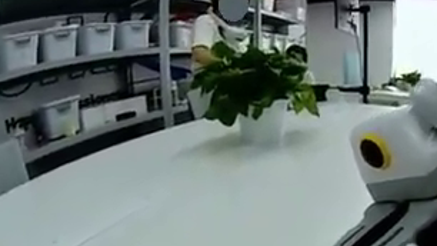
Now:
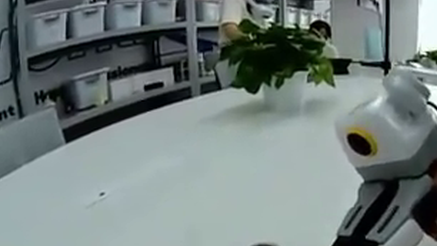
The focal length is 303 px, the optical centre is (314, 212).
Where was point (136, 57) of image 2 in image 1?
[108, 85]
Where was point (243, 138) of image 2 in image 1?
[218, 179]
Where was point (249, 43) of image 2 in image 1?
[223, 69]
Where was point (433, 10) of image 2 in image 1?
[407, 32]
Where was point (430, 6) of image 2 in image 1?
[404, 28]
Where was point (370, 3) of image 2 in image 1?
[348, 26]
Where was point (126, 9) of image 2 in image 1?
[99, 33]
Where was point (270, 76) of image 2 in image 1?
[247, 105]
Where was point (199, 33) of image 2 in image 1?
[172, 60]
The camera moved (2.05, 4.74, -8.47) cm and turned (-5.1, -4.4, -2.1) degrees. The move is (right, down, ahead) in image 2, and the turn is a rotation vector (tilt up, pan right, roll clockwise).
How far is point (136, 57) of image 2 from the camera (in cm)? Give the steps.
In image 1: (108, 85)
Lens distortion: too large to triangulate
Depth by eye: about 225.1 cm
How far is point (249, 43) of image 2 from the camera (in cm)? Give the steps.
In image 1: (223, 69)
Lens distortion: too large to triangulate
Depth by eye: about 81.2 cm
